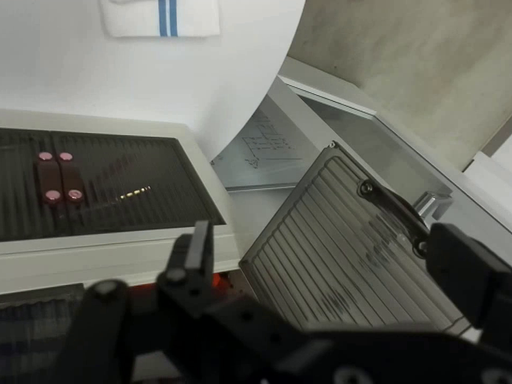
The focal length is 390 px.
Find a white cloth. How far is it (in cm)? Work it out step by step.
Pixel: (136, 17)
Edge pixels: (103, 18), (218, 18)
Size in the image = 218 - 103 = 115 px
True size ≈ 15.4 cm
Distance = focal length × true size / size in the image = 390 × 15.4 / 115 = 52.2 cm
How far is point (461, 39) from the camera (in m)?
2.110
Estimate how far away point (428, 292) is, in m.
0.321
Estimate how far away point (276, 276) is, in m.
0.445
